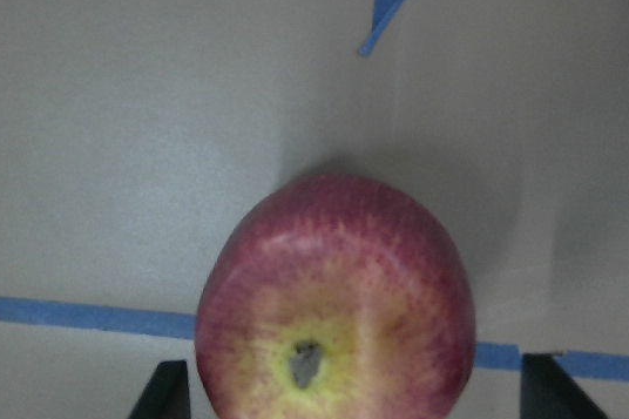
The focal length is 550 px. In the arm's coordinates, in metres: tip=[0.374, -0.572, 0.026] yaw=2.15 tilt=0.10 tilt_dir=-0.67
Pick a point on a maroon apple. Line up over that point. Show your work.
Maroon apple: at (336, 337)
Going straight down, the gripper lands at: (351, 370)
Gap right in the image ≈ -0.002 m
Gap up in the image ≈ 0.026 m
Image right, in the arm's axes = (cos(yaw), sin(yaw)) = (cos(2.15), sin(2.15)) = (-0.547, 0.837)
Image up, in the arm's axes = (-sin(yaw), cos(yaw)) = (-0.837, -0.547)
Move = gap right · image right + gap up · image up = -0.002 · (-0.547, 0.837) + 0.026 · (-0.837, -0.547) = (-0.021, -0.016) m
New position = tip + move = (0.374, -0.572) + (-0.021, -0.016) = (0.353, -0.588) m
Distance to move = √((-0.021)² + (-0.016)²) = 0.026 m
Lined up before moving (within 0.02 m)? 0.026 ≥ 0.02, so no
